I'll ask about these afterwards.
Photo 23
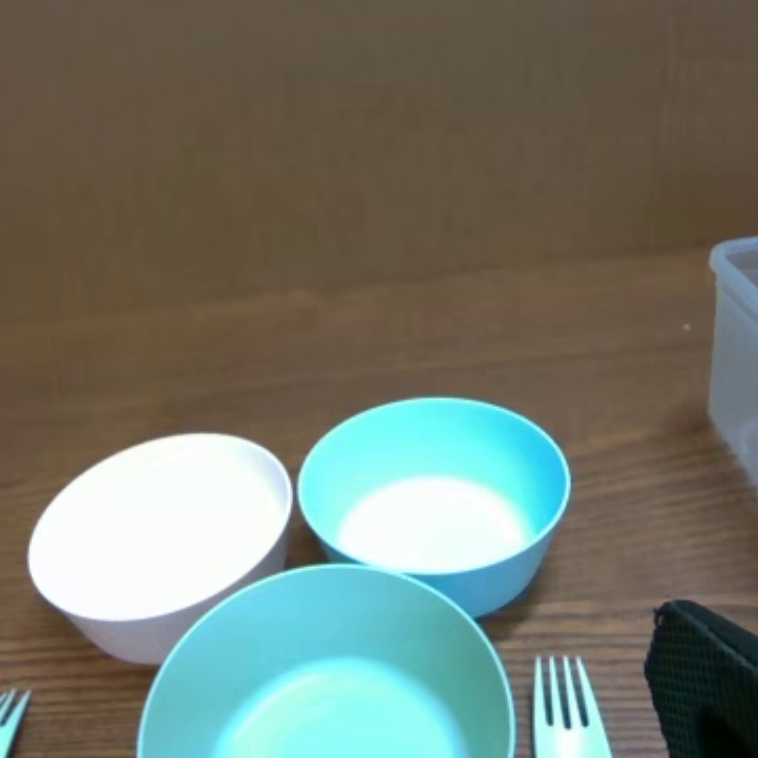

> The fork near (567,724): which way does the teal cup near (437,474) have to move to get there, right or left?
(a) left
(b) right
b
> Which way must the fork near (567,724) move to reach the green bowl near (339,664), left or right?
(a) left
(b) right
a
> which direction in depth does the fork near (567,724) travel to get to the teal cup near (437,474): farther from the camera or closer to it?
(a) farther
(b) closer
a
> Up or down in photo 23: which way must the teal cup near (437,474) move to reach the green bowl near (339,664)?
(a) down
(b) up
a
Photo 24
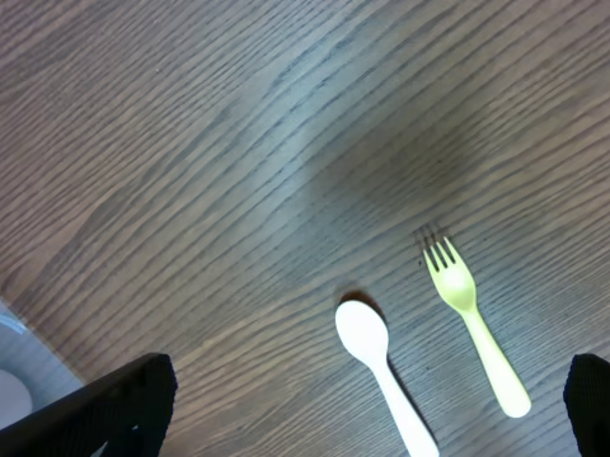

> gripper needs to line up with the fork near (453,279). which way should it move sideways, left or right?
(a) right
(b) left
a
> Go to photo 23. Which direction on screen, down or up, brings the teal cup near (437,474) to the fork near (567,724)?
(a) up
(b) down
b
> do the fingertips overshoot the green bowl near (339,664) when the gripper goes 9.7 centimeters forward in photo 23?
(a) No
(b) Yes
a
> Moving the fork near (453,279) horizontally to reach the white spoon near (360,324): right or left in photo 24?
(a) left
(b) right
a
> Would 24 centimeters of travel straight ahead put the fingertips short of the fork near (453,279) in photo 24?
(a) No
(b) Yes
a
